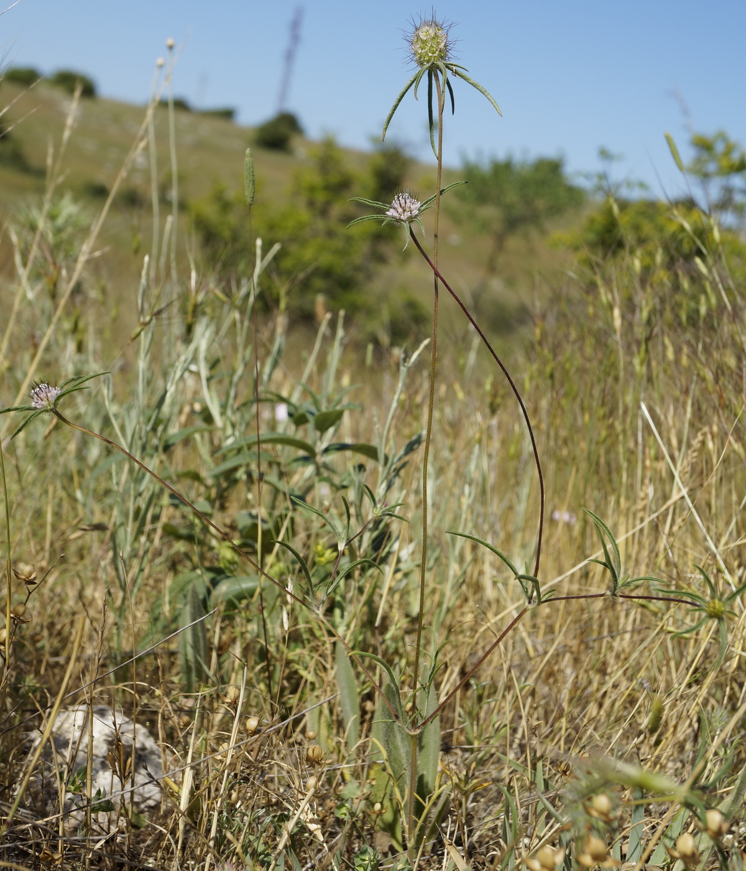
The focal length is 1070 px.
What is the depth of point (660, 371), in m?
0.761
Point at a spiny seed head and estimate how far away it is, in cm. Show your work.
Pixel: (430, 43)
Endpoints: (428, 68), (432, 15)
Size in pixels = √((432 − 428)² + (68 − 15)²) = 53 px
Actual size ≈ 2.0 cm
Depth = focal length × actual size / size in pixels = 1070 × 2.0 / 53 = 40.4 cm
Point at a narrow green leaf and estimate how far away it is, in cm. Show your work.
Pixel: (347, 697)
Endpoints: (337, 641), (352, 751)
Size in pixels = √((352 − 337)² + (751 − 641)²) = 111 px
Actual size ≈ 5.6 cm
Depth = focal length × actual size / size in pixels = 1070 × 5.6 / 111 = 54.0 cm
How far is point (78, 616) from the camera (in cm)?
64.4
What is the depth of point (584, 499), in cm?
77.7
